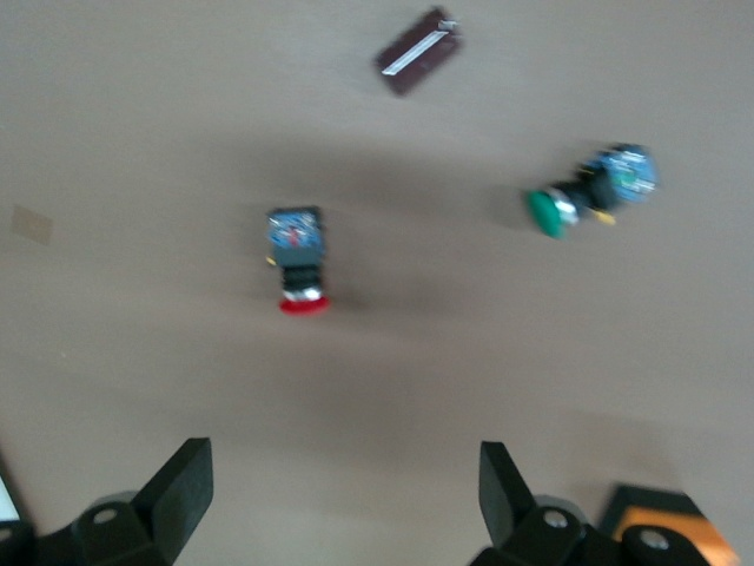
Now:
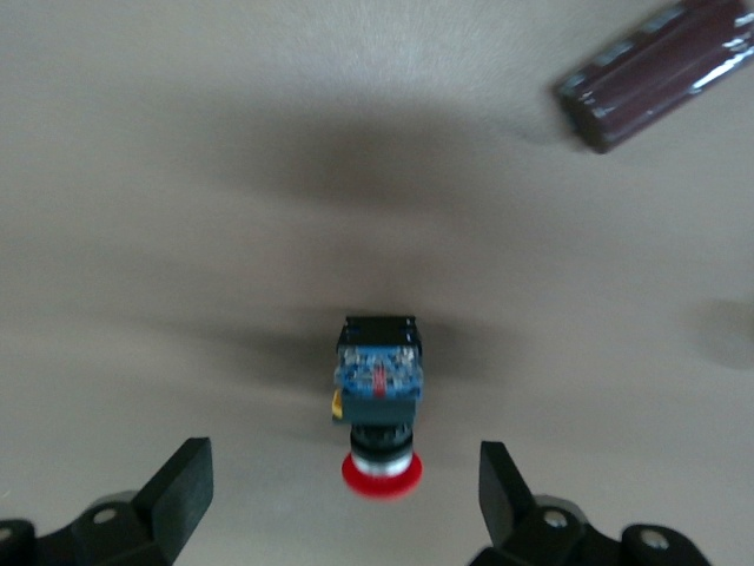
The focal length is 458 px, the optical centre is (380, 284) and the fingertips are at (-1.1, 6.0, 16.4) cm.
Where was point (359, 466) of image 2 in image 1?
[288, 296]
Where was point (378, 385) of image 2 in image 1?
[292, 238]
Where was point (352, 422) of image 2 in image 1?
[280, 265]
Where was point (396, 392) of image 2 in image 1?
[304, 242]
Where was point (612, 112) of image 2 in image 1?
[399, 72]
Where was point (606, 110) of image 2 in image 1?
[395, 71]
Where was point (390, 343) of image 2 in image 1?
[297, 213]
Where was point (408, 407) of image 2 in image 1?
[312, 253]
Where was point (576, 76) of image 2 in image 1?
[381, 55]
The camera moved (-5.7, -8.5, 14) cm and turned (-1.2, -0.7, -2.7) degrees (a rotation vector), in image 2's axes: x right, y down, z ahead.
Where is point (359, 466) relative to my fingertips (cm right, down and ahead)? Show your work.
Match in image 1: (288, 296)
Lens distortion: small
Without the rotation = (288, 296) rotated by (1.2, 0.7, 2.7) degrees = (294, 282)
Parallax in y = 282 - 466 = -184 px
Pixels from centre = 282 - 284 = -2 px
Depth = (focal length × move down - pixels from centre × move ahead) / parallax = (458 × (-8.5) - (-2) × 14) / (-184) = (-3893 - (-28)) / (-184) = -3865 / (-184) = 21.0 cm
Right of the camera = (x - centre x) × depth / focal length = (359 - 380) × 21.0 / 458 = -1.0 cm
Down from the camera = (y - centre y) × depth / focal length = (466 - 284) × 21.0 / 458 = 8.3 cm
Offset = (right, down, depth) - fingertips = (-1.0, 8.3, 21.0) - (-1.1, 6.0, 16.4) = (0.1, 2.3, 4.6) cm
If I closed now, would that point be between the fingertips? no
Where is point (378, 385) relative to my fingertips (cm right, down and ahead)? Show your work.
Match in image 1: (292, 238)
Lens distortion: small
Without the rotation = (292, 238) rotated by (1.2, 0.7, 2.7) degrees = (300, 224)
Parallax in y = 224 - 385 = -161 px
Pixels from centre = 224 - 284 = -60 px
Depth = (focal length × move down - pixels from centre × move ahead) / parallax = (458 × (-8.5) - (-60) × 14) / (-161) = (-3893 - (-840)) / (-161) = -3053 / (-161) = 19.0 cm
Right of the camera = (x - centre x) × depth / focal length = (378 - 380) × 19.0 / 458 = -0.1 cm
Down from the camera = (y - centre y) × depth / focal length = (385 - 284) × 19.0 / 458 = 4.2 cm
Offset = (right, down, depth) - fingertips = (-0.1, 4.2, 19.0) - (-1.1, 6.0, 16.4) = (1.0, -1.8, 2.6) cm
If I closed now, would that point be between the fingertips? no
